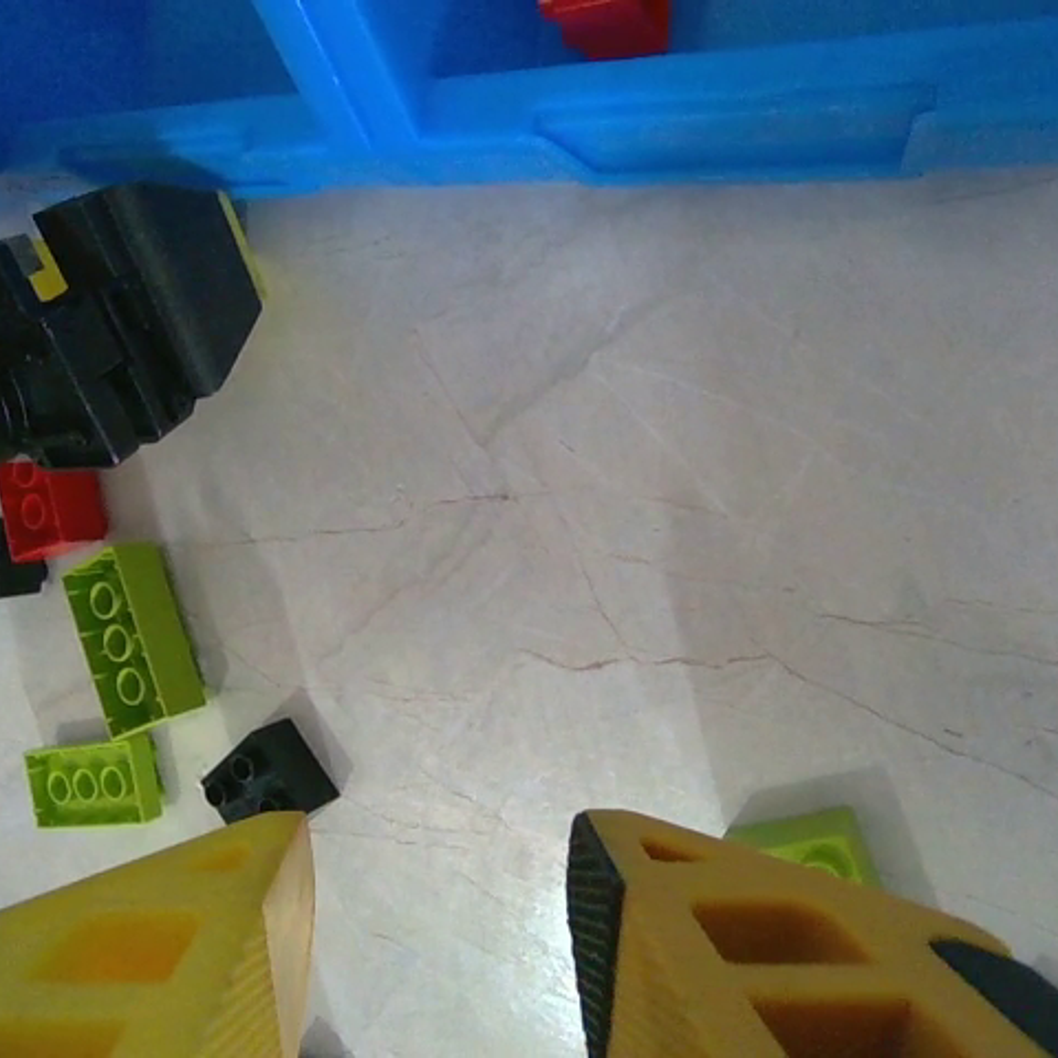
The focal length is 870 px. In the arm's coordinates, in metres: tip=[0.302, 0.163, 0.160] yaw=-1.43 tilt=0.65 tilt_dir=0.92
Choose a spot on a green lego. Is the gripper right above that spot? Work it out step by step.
Green lego: pixel (803, 840)
Spot straight below the gripper: (712, 657)
Error right in the picture ≈ 0.024 m
Error up in the picture ≈ -0.039 m
Picture right, in the arm's axes = (cos(yaw), sin(yaw)) = (cos(-1.43), sin(-1.43)) = (0.140, -0.990)
Picture up, in the arm's axes = (-sin(yaw), cos(yaw)) = (0.990, 0.140)
Move = error right × picture right + error up × picture up = 0.024 × (0.140, -0.990) + (-0.039) × (0.990, 0.140) = (-0.035, -0.029) m
Goal = tip + move = (0.302, 0.163) + (-0.035, -0.029) = (0.267, 0.134) m
Length of the move = √((-0.035)² + (-0.029)²) = 0.045 m
Lined up (within 0.02 m)? 0.045 ≥ 0.02, so no
